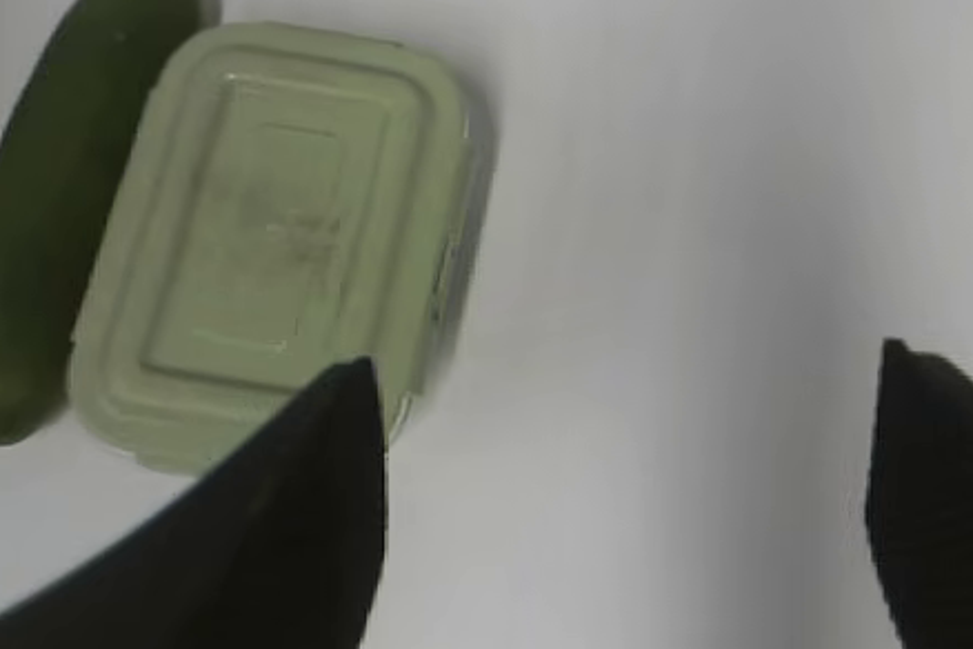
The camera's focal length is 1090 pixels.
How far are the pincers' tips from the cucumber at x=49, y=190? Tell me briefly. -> approx 12.1 inches
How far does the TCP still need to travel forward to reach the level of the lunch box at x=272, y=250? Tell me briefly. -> 8.2 inches.
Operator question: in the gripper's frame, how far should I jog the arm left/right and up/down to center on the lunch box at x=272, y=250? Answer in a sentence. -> It's 4.3 inches left and 3.1 inches down in the gripper's frame.
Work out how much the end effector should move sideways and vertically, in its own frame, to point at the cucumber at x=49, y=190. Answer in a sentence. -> It's 7.3 inches left and 2.8 inches down in the gripper's frame.
